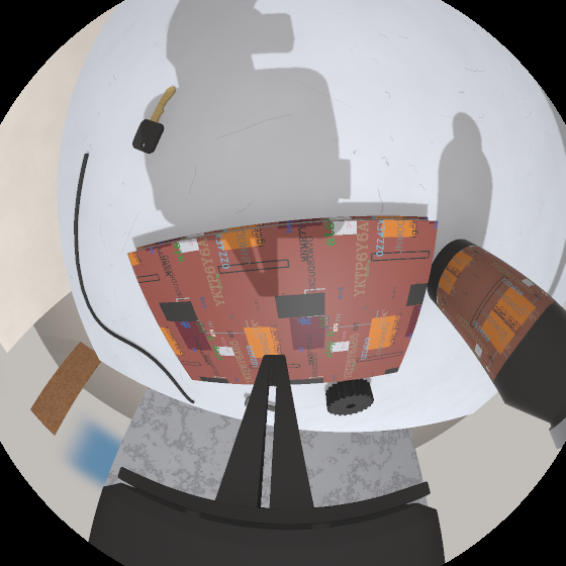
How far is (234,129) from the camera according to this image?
9.1cm

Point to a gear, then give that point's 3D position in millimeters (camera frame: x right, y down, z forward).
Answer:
(349, 395), at (66, 113, 173)

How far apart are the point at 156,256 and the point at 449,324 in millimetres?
263

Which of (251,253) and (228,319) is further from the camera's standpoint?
(228,319)

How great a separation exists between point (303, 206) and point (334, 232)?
24 mm

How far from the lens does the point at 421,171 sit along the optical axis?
94mm

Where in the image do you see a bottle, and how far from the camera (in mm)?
[485,323], 67 mm

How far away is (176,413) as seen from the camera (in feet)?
1.427

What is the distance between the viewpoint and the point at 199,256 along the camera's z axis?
117mm

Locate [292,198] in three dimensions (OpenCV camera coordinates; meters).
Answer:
(0.006, -0.049, 0.111)

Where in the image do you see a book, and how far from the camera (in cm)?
(291,296), 12.8 cm

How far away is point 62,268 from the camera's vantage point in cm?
27.1

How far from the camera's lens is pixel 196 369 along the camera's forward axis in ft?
0.576

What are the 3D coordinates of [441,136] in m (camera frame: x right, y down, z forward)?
(0.105, -0.097, 0.079)

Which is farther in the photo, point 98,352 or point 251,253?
point 98,352

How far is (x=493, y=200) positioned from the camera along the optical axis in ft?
0.296

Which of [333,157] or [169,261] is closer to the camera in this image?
[333,157]

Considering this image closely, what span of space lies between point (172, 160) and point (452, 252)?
0.200 m

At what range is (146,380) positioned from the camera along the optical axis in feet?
0.758

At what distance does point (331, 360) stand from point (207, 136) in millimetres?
185

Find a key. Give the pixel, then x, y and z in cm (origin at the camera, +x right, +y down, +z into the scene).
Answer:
(152, 126), at (-8.5, -10.2, 8.3)
